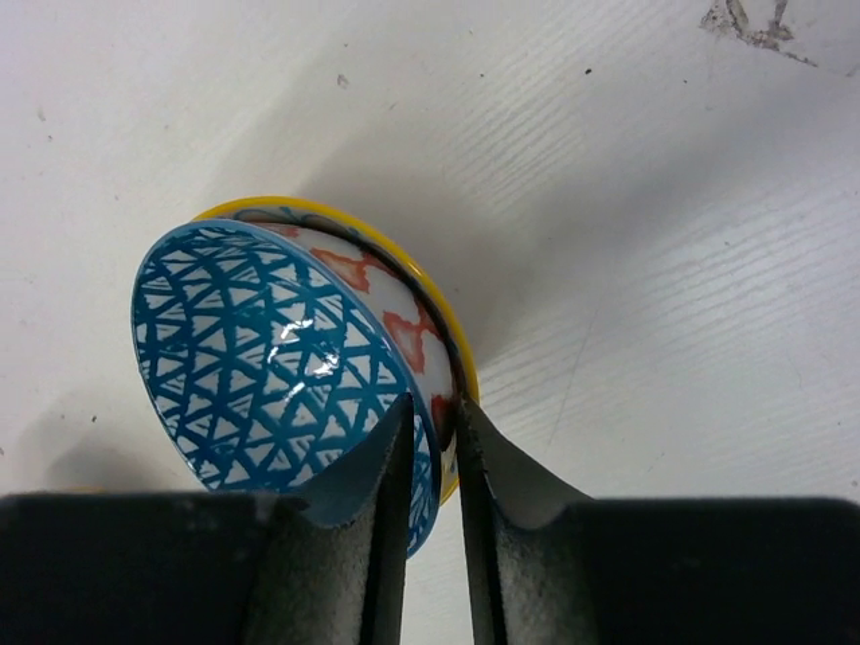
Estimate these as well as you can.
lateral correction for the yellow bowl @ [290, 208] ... left
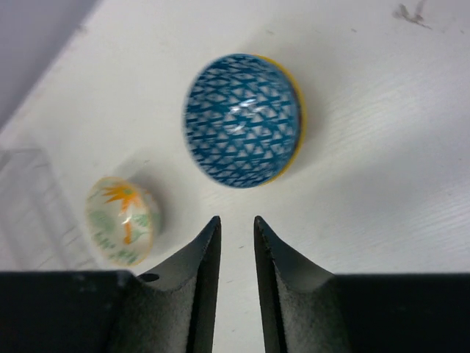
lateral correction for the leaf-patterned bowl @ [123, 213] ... left
